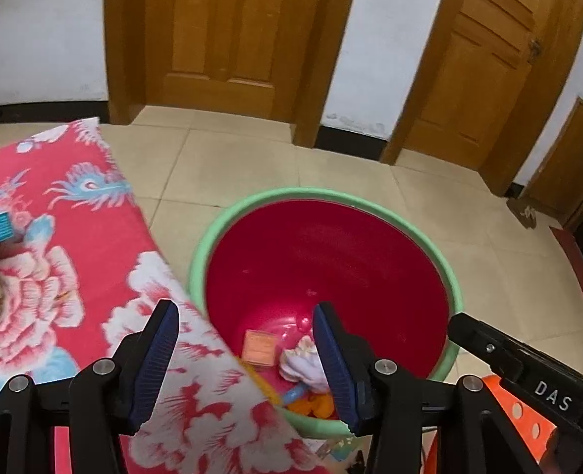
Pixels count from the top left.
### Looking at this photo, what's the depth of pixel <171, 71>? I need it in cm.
Around 126.3 cm.

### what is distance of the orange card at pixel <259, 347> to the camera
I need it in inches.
Around 16.2 in.

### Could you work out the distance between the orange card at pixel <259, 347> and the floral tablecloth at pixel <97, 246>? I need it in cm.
Around 28.1 cm.

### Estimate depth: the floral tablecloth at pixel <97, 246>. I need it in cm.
Around 19.8 cm.

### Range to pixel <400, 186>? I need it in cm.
Around 138.7 cm.

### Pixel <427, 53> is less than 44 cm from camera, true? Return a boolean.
False

